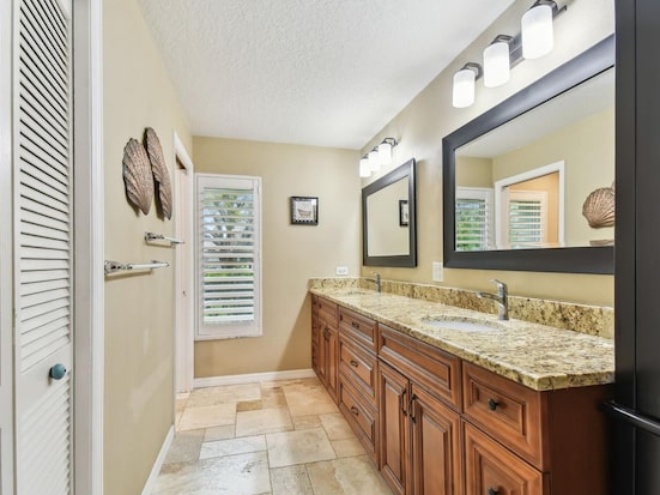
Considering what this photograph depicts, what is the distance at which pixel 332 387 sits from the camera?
9.49 feet

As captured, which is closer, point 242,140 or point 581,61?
point 581,61

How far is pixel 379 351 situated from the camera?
6.12 ft

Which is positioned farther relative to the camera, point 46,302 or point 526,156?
point 526,156

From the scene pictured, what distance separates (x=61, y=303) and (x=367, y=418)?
5.50 feet

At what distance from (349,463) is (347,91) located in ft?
8.15

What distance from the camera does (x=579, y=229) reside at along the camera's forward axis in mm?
1360

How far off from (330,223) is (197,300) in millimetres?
1542

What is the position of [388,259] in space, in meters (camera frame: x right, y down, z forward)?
(0.53, 0.11, 3.07)

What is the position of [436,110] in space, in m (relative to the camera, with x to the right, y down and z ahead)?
(0.73, -0.93, 2.34)

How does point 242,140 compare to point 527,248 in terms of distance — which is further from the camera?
point 242,140

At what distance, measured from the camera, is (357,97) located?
2.63 m

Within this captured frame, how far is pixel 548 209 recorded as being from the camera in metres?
1.52

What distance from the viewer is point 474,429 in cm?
111

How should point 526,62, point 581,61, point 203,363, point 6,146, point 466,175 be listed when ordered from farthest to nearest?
point 203,363
point 466,175
point 526,62
point 581,61
point 6,146

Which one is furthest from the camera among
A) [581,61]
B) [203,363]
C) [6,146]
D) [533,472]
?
[203,363]

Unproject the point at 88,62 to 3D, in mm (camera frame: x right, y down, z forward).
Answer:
(-785, -599, 1134)

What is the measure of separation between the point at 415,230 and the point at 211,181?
80.6 inches

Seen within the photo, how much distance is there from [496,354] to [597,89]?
1068 mm

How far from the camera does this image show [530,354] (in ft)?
3.41

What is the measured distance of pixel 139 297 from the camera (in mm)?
1720

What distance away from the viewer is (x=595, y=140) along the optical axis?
4.25ft

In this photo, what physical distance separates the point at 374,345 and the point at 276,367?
1.95m
